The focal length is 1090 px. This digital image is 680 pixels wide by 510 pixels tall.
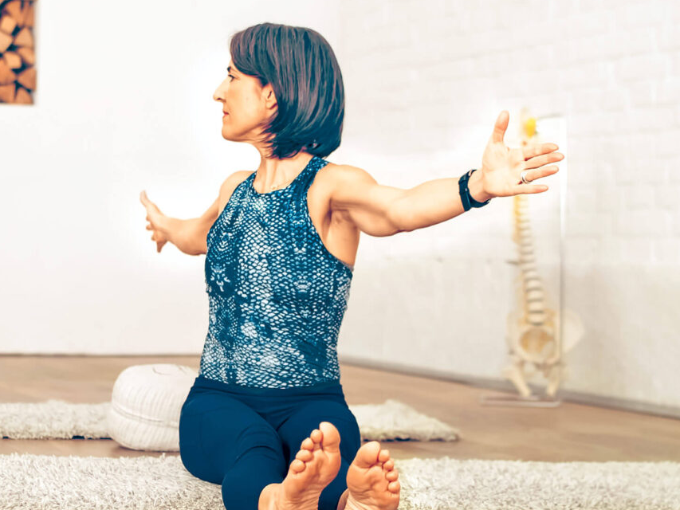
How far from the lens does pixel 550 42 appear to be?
4060 mm

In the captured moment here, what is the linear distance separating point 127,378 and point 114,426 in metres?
0.11

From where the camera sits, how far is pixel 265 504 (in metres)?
1.69

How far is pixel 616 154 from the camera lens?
375cm

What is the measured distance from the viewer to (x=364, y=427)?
282cm

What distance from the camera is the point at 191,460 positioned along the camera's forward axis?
2005mm

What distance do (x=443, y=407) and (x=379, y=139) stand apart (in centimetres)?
176

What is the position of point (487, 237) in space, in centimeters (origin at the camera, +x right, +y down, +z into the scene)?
(58, -7, 430)

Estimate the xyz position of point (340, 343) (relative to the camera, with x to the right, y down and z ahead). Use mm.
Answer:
(0, 410, 5046)

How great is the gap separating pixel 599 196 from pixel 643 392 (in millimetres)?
687

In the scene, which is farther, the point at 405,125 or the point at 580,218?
the point at 405,125

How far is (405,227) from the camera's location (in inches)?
71.6

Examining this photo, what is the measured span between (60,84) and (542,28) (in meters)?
2.17

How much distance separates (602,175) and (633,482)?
1.74 meters

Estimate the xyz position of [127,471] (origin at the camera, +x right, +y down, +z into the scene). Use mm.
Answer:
(-421, 428, 2156)

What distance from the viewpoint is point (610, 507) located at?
2032 millimetres

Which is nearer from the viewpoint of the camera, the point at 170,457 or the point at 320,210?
the point at 320,210

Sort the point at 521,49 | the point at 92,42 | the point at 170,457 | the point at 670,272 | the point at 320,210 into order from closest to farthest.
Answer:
the point at 320,210 → the point at 170,457 → the point at 670,272 → the point at 521,49 → the point at 92,42

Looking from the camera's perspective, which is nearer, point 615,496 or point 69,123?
point 615,496

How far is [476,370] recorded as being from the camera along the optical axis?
4273 millimetres

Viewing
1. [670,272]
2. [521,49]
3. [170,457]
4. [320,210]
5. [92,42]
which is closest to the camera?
[320,210]

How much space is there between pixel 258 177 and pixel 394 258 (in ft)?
9.18

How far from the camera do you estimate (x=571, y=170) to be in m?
3.93
